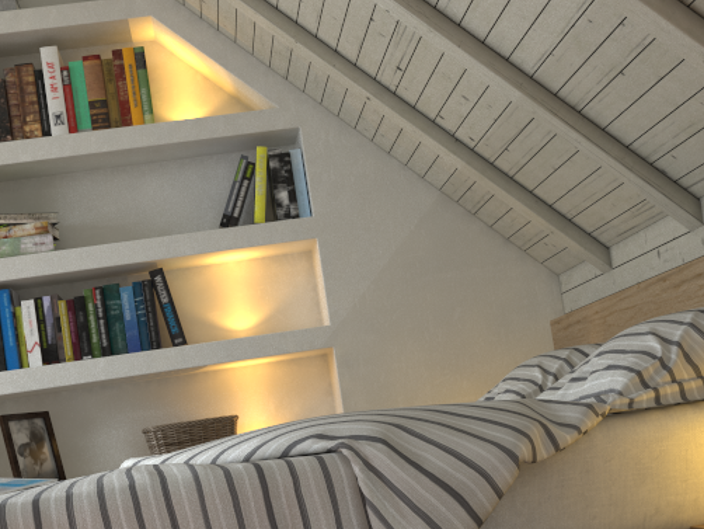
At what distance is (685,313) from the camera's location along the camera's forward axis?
201cm

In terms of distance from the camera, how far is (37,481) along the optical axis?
6.68ft

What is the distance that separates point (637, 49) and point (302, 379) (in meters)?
1.80

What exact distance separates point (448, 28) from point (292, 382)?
1.46m

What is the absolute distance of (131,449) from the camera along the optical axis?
3.65m

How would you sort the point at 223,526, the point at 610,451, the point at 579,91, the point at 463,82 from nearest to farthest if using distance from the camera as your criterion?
1. the point at 223,526
2. the point at 610,451
3. the point at 579,91
4. the point at 463,82

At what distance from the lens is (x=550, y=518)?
5.66 feet

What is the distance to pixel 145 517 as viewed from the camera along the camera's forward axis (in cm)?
161

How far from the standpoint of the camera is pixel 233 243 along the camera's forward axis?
11.7 ft

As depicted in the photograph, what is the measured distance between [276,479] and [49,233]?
209cm

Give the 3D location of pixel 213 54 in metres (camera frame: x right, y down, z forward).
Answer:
(-0.41, -0.61, 3.66)

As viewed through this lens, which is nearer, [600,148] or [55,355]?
[600,148]

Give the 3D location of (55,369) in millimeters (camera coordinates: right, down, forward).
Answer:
(-841, 299, 3463)

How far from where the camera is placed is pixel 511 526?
1718mm

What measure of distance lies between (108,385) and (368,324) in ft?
2.64

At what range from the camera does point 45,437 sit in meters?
3.47

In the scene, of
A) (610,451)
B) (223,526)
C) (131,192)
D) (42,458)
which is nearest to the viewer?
(223,526)

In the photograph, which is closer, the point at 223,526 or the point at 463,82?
the point at 223,526

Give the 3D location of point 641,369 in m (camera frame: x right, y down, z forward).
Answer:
(0.43, 0.16, 1.85)

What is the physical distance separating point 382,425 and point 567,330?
1658 millimetres

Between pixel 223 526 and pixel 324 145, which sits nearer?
pixel 223 526

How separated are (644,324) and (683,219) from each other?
62 centimetres

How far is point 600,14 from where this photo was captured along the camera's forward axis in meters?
2.20
